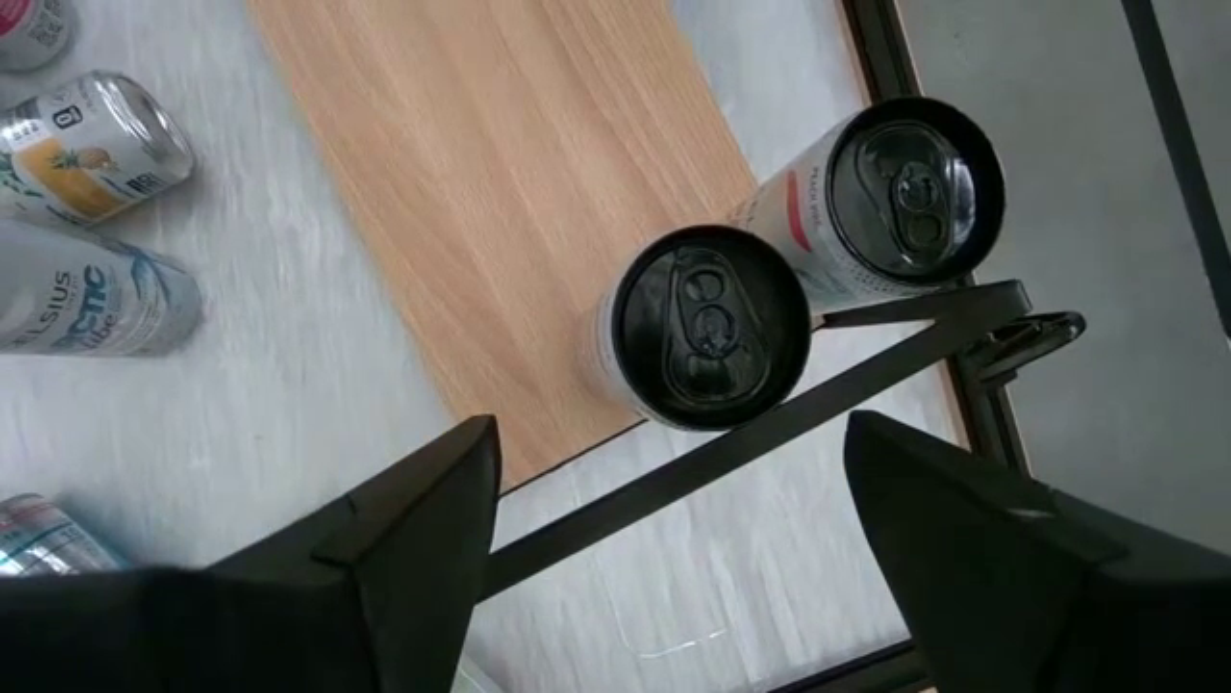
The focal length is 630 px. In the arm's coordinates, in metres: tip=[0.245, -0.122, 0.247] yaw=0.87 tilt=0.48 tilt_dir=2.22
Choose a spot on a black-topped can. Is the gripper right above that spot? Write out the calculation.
Black-topped can: pixel (699, 335)
Spot straight below the gripper: (585, 427)
Gap right in the picture ~ 0.018 m
Gap up in the picture ~ 0.027 m
Picture right, in the arm's axes = (cos(yaw), sin(yaw)) = (cos(0.87), sin(0.87)) = (0.645, 0.764)
Picture up, in the arm's axes = (-sin(yaw), cos(yaw)) = (-0.764, 0.645)
Move = gap right * picture right + gap up * picture up = 0.018 * (0.645, 0.764) + 0.027 * (-0.764, 0.645) = (-0.009, 0.031) m
Goal = tip + move = (0.245, -0.122) + (-0.009, 0.031) = (0.236, -0.091) m
Length of the move = sqrt((-0.009)**2 + 0.031**2) = 0.032 m
Lined up (within 0.02 m)? 0.032 >= 0.02, so no
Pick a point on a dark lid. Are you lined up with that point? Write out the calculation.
Dark lid: pixel (916, 181)
Spot straight below the gripper: (585, 427)
Gap right in the picture ~ 0.081 m
Gap up in the picture ~ 0.071 m
Picture right, in the arm's axes = (cos(yaw), sin(yaw)) = (cos(0.87), sin(0.87)) = (0.645, 0.764)
Picture up, in the arm's axes = (-sin(yaw), cos(yaw)) = (-0.764, 0.645)
Move = gap right * picture right + gap up * picture up = 0.081 * (0.645, 0.764) + 0.071 * (-0.764, 0.645) = (-0.002, 0.108) m
Goal = tip + move = (0.245, -0.122) + (-0.002, 0.108) = (0.243, -0.014) m
Length of the move = sqrt((-0.002)**2 + 0.108**2) = 0.108 m
Lined up (within 0.02 m)? 0.108 >= 0.02, so no
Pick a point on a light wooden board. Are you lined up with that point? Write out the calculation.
Light wooden board: pixel (520, 126)
Spot straight below the gripper: (585, 427)
Gap right in the picture ~ -0.035 m
Gap up in the picture ~ 0.151 m
Picture right, in the arm's axes = (cos(yaw), sin(yaw)) = (cos(0.87), sin(0.87)) = (0.645, 0.764)
Picture up, in the arm's axes = (-sin(yaw), cos(yaw)) = (-0.764, 0.645)
Move = gap right * picture right + gap up * picture up = -0.035 * (0.645, 0.764) + 0.151 * (-0.764, 0.645) = (-0.138, 0.071) m
Goal = tip + move = (0.245, -0.122) + (-0.138, 0.071) = (0.107, -0.051) m
Length of the move = sqrt((-0.138)**2 + 0.071**2) = 0.155 m
Lined up (within 0.02 m)? 0.155 >= 0.02, so no
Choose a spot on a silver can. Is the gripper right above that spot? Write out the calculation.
Silver can: pixel (97, 153)
Spot straight below the gripper: (585, 427)
Gap right in the picture ~ -0.225 m
Gap up in the picture ~ 0.124 m
Picture right, in the arm's axes = (cos(yaw), sin(yaw)) = (cos(0.87), sin(0.87)) = (0.645, 0.764)
Picture up, in the arm's axes = (-sin(yaw), cos(yaw)) = (-0.764, 0.645)
Move = gap right * picture right + gap up * picture up = -0.225 * (0.645, 0.764) + 0.124 * (-0.764, 0.645) = (-0.240, -0.092) m
Goal = tip + move = (0.245, -0.122) + (-0.240, -0.092) = (0.005, -0.214) m
Length of the move = sqrt((-0.240)**2 + (-0.092)**2) = 0.257 m
Lined up (within 0.02 m)? 0.257 >= 0.02, so no
